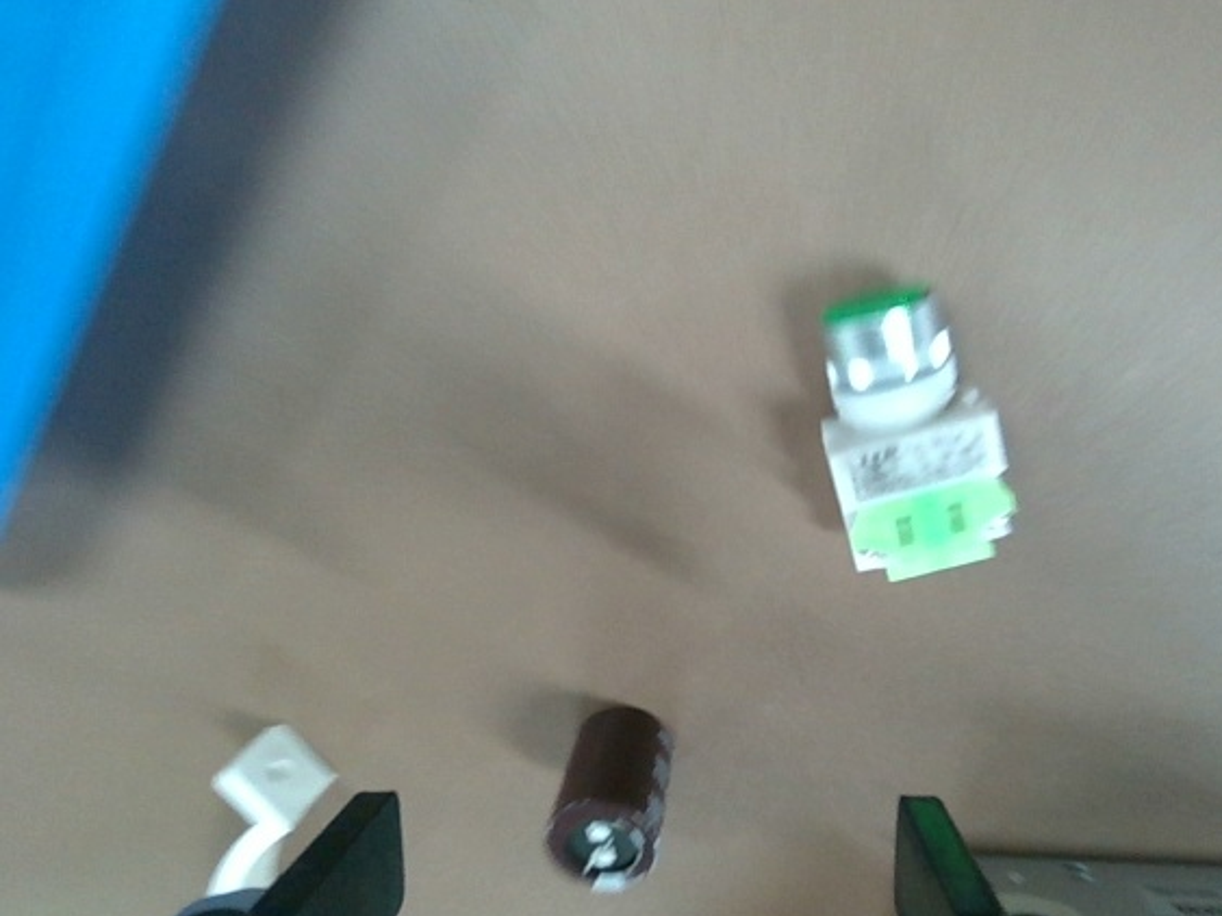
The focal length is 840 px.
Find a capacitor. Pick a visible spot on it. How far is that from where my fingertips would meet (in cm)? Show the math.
Where the fingertips would meet: pixel (648, 844), depth ~ 16.4 cm
Capacitor: pixel (611, 808), depth ~ 21.4 cm
Forward = object depth - fingertip depth = 21.4 - 16.4 = 5.0 cm
Right of the fingertips ~ -1.3 cm
Down from the fingertips ~ 1.0 cm
Total distance = sqrt(forward**2 + right**2 + down**2) = sqrt(5.0**2 + (-1.3)**2 + 1.0**2) = 5.3 cm
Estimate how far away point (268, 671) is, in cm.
25.2
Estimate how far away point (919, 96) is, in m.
0.182
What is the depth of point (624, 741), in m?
0.236
